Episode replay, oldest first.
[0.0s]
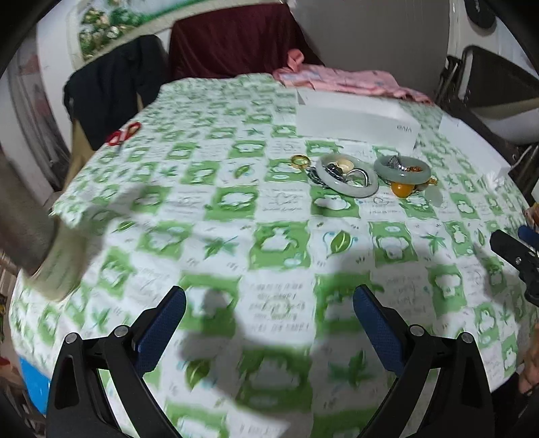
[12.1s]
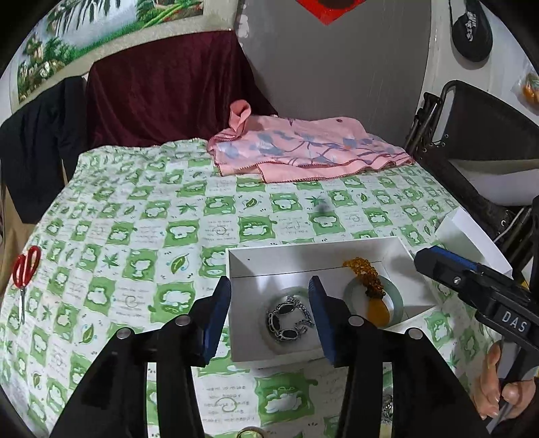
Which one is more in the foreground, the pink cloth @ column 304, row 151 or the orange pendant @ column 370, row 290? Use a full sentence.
The pink cloth @ column 304, row 151 and the orange pendant @ column 370, row 290 differ in depth, and the closer of them is the orange pendant.
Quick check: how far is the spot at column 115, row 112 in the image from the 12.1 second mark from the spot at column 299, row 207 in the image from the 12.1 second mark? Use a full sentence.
The direct distance between the spot at column 115, row 112 in the image from the 12.1 second mark and the spot at column 299, row 207 in the image from the 12.1 second mark works out to 525 mm.
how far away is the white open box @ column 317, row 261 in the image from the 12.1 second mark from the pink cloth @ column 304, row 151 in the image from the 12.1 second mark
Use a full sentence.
Taking depth into account, the pink cloth @ column 304, row 151 in the image from the 12.1 second mark and the white open box @ column 317, row 261 in the image from the 12.1 second mark are 280 mm apart.
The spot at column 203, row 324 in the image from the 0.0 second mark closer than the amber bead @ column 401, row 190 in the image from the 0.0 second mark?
yes
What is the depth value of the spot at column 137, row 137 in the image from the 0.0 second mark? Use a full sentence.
The spot at column 137, row 137 in the image from the 0.0 second mark sits 323 mm from the camera.
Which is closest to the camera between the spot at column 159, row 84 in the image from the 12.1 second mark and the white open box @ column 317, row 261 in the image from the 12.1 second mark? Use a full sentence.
Of the spot at column 159, row 84 in the image from the 12.1 second mark and the white open box @ column 317, row 261 in the image from the 12.1 second mark, the lower depth value goes to the white open box @ column 317, row 261 in the image from the 12.1 second mark.
